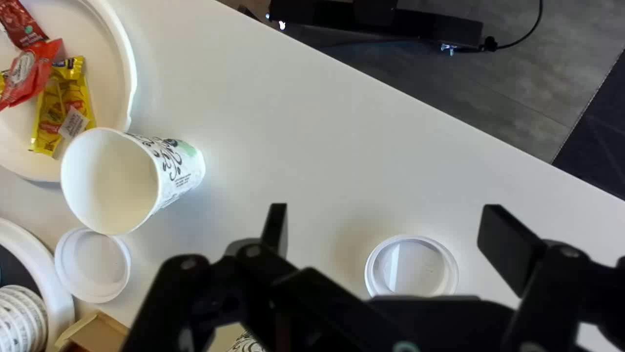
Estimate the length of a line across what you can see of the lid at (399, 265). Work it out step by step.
Actual span ≈ 9.6 cm
Opposite edges: (364, 265), (457, 265)
Apparent span = 457 − 364 = 93 px
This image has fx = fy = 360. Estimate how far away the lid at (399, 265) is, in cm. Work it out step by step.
Distance from the camera = focal length × actual span ÷ apparent span = 360 × 9.6 ÷ 93 = 37.2 cm
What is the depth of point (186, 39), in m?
0.382
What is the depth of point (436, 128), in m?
0.362
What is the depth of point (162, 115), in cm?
39.7
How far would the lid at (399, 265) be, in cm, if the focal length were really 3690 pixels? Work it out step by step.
Distance from the camera = focal length × actual span ÷ apparent span = 3690 × 9.6 ÷ 93 = 380.9 cm
